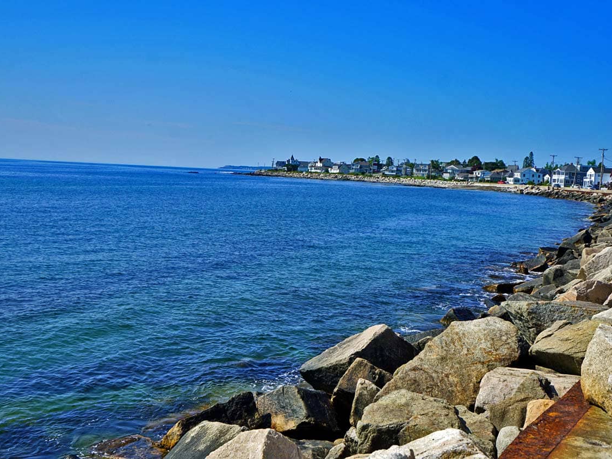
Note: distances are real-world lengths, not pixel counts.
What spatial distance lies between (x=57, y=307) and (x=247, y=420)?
1015 cm

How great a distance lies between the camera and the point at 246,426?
867 cm

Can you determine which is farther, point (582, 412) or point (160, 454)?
point (160, 454)

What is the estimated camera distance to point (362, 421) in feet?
22.0

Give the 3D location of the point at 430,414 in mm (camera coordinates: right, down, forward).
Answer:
(1473, 2199, 6582)

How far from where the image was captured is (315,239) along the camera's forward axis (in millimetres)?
35057

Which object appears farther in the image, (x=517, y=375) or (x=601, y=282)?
(x=601, y=282)

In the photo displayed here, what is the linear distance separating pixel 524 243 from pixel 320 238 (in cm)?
1344

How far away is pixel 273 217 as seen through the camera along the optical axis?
51.0 meters

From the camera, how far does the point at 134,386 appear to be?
453 inches

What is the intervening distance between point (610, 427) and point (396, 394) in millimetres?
2783

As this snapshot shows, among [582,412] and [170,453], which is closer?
[582,412]

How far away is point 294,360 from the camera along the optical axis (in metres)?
13.2

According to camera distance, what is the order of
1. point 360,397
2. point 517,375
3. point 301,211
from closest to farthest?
point 517,375
point 360,397
point 301,211

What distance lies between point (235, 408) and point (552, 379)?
15.6 feet

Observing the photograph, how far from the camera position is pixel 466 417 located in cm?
677

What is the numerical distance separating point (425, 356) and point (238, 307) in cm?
949

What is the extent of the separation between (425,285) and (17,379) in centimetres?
1465

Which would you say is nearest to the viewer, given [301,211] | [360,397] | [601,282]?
[360,397]

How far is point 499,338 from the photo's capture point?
834 cm

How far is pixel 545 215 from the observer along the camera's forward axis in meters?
62.4

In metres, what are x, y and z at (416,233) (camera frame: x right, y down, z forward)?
(8.12, 0.26, 40.55)

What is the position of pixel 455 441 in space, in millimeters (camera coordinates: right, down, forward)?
(1298, 1842, 4804)
